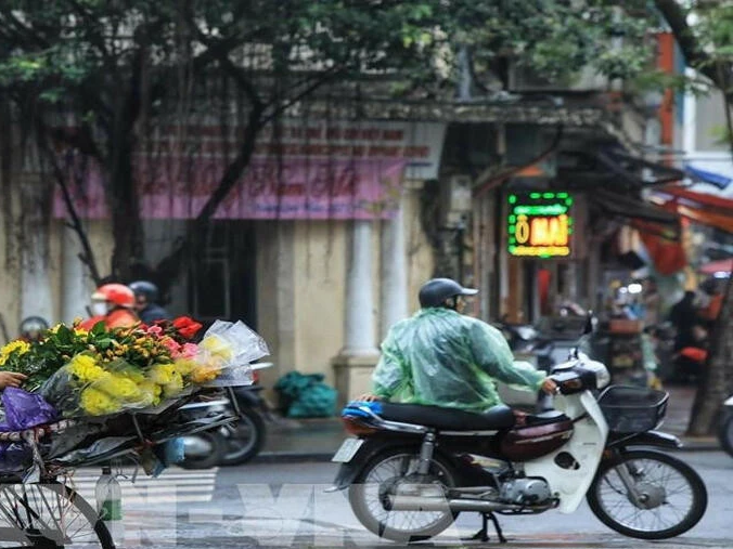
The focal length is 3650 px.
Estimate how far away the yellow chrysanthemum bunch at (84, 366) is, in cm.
1422.7
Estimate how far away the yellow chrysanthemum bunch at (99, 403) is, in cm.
1414.8
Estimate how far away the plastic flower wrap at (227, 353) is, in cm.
1469.5
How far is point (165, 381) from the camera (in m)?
14.312
